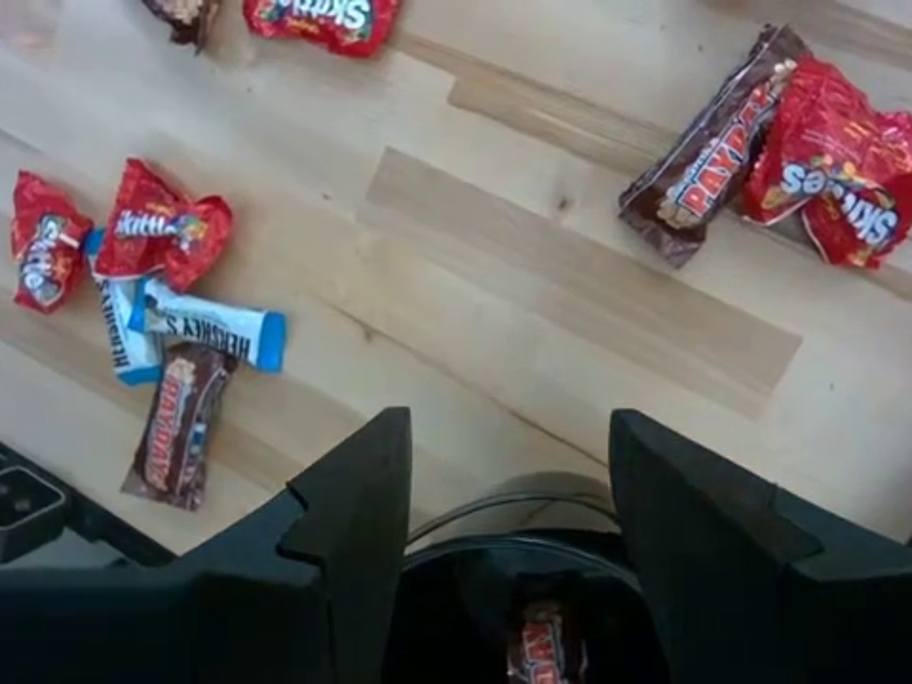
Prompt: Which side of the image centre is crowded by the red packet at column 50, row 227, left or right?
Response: left

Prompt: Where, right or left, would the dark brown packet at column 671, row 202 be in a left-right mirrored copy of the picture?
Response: left

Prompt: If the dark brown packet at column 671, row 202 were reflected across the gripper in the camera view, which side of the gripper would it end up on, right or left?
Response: left

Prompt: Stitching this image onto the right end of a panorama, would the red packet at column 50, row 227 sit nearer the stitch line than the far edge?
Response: yes

